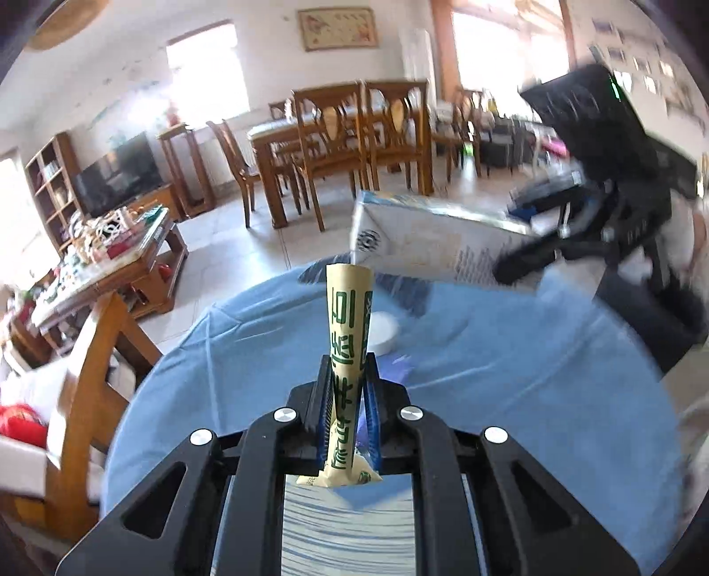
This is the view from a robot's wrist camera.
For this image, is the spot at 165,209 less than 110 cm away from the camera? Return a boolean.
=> false
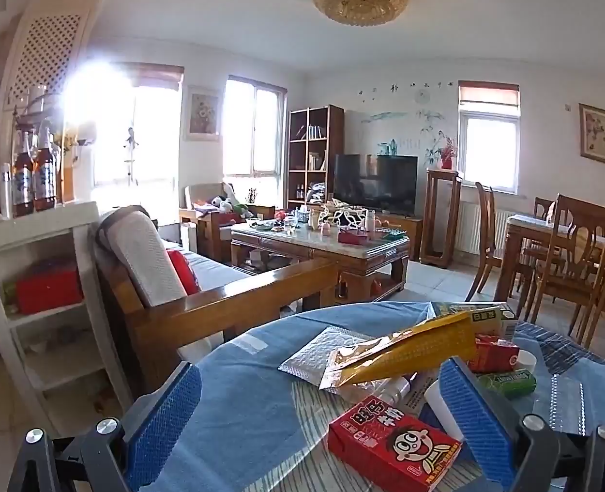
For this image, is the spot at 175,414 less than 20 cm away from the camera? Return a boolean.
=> true
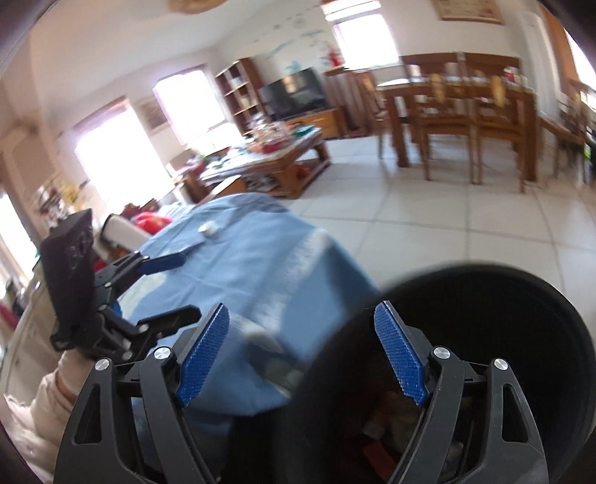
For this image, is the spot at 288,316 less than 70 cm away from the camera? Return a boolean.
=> true
